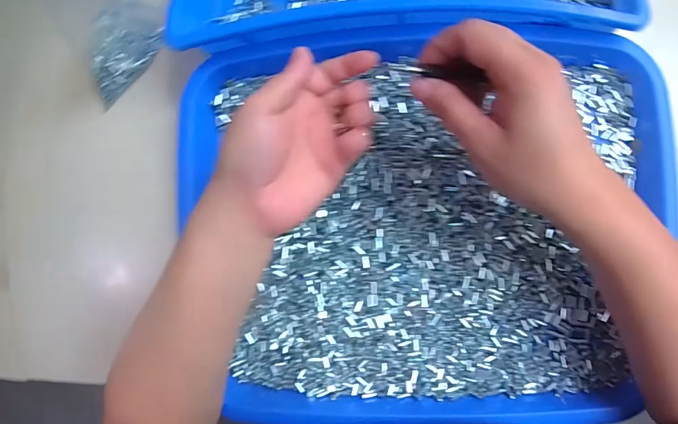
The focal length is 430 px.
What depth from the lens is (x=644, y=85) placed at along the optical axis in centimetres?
25.8

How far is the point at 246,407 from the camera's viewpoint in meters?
0.321

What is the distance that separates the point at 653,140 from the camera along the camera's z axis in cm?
25.7

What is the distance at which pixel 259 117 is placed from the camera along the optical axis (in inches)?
9.52

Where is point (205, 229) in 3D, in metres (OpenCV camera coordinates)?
(-0.079, 0.008, 0.247)

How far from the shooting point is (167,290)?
0.838ft

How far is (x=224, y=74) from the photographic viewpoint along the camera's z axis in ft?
1.091

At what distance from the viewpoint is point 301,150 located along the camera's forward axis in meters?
0.269

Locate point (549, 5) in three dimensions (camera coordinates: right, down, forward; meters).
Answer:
(0.153, -0.169, 0.277)

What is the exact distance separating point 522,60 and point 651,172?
170 mm

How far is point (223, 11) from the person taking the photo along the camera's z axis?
14.13 inches

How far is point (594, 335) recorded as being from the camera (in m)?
0.278

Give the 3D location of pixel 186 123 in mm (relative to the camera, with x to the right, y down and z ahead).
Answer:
(-123, -75, 329)

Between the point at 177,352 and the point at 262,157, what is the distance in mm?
134
